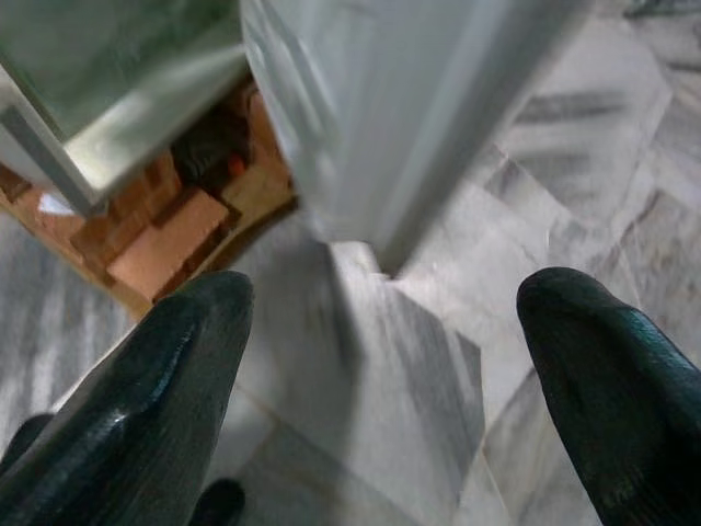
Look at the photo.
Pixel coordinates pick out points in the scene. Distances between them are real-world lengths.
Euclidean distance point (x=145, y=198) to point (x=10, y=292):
28.6 cm.
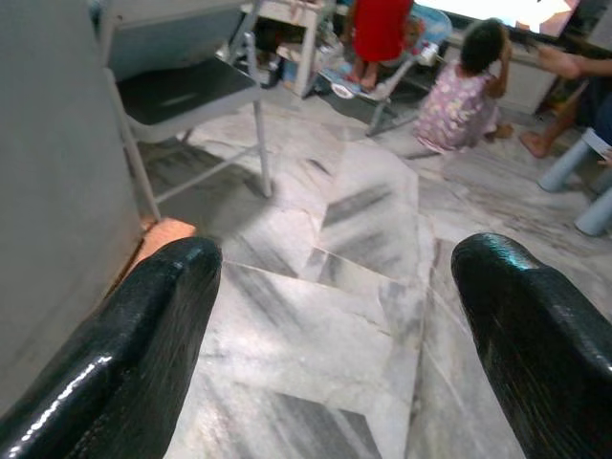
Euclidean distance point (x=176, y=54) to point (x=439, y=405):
102.6 cm.
